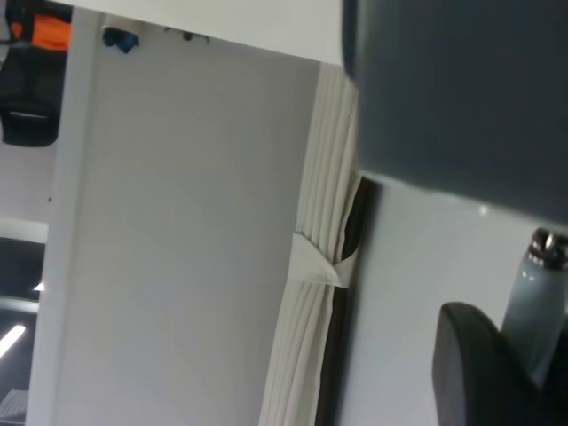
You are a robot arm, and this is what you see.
1. i need the depth for the spoon @ (x=532, y=301)
Report lengths in m. Just the number.
0.10
2. Measure how far the spoon @ (x=532, y=301) and pixel (x=385, y=305) are from each other. Report lengths in m. Just the number.
0.95
3. How far away from the viewer does pixel (x=63, y=326) sit in m? Just the number.
1.47
4. Please report the distance between the lens and pixel (x=122, y=21). Report lengths in m. Just the number.
1.30
5. Estimate the camera's range to pixel (x=325, y=251). Report lengths in m. Just the number.
1.20
6. Work out how far pixel (x=27, y=245) is from pixel (x=325, y=251). Report lengths in m. Just the number.
3.29
